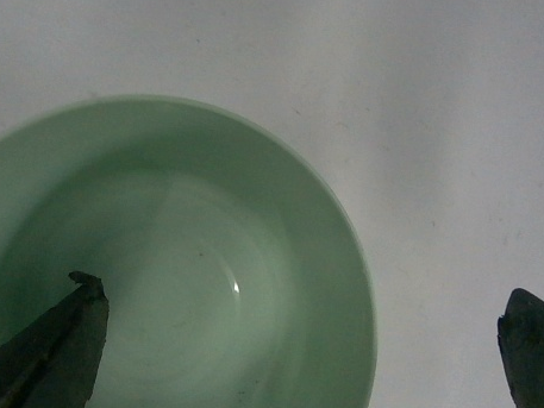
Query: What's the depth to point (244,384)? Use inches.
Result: 6.0
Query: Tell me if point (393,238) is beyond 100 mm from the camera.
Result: yes
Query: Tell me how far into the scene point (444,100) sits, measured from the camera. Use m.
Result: 0.187
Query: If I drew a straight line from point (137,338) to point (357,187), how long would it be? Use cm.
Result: 9.1
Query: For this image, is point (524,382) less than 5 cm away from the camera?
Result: no
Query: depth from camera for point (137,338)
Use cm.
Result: 15.1
